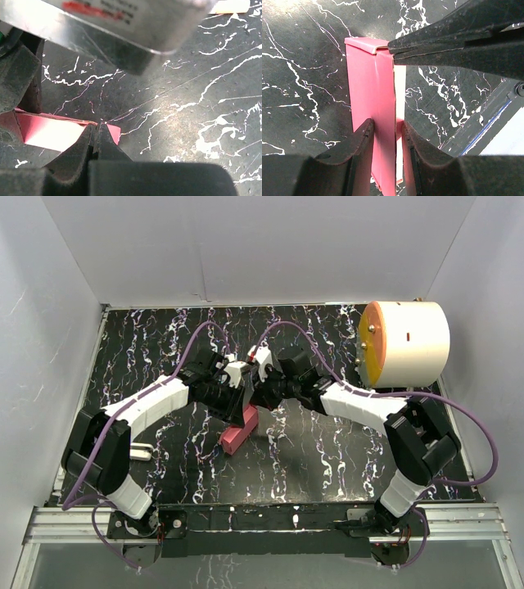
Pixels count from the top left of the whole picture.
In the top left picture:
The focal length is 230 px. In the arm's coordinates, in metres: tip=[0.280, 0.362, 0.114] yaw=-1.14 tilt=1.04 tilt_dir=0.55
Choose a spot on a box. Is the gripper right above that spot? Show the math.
Box: pixel (46, 131)
Going straight down, the gripper lands at: (118, 132)
Error right in the image ~ -0.041 m
Error up in the image ~ -0.001 m
Image right, in the arm's axes = (cos(yaw), sin(yaw)) = (cos(-1.14), sin(-1.14)) = (0.418, -0.909)
Image up, in the arm's axes = (-sin(yaw), cos(yaw)) = (0.909, 0.418)
Move = error right * image right + error up * image up = -0.041 * (0.418, -0.909) + (-0.001) * (0.909, 0.418) = (-0.018, 0.037) m
Goal = tip + move = (0.280, 0.362) + (-0.018, 0.037) = (0.262, 0.399) m
Length of the move = sqrt((-0.018)**2 + 0.037**2) = 0.041 m
Lined up (within 0.02 m)? 0.041 >= 0.02, so no
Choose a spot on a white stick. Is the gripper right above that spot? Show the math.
White stick: pixel (229, 6)
Going straight down, the gripper lands at: (118, 132)
Error right in the image ~ 0.115 m
Error up in the image ~ 0.120 m
Image right, in the arm's axes = (cos(yaw), sin(yaw)) = (cos(-1.14), sin(-1.14)) = (0.418, -0.909)
Image up, in the arm's axes = (-sin(yaw), cos(yaw)) = (0.909, 0.418)
Move = error right * image right + error up * image up = 0.115 * (0.418, -0.909) + 0.120 * (0.909, 0.418) = (0.157, -0.054) m
Goal = tip + move = (0.280, 0.362) + (0.157, -0.054) = (0.437, 0.308) m
Length of the move = sqrt(0.157**2 + (-0.054)**2) = 0.166 m
Lined up (within 0.02 m)? 0.166 >= 0.02, so no
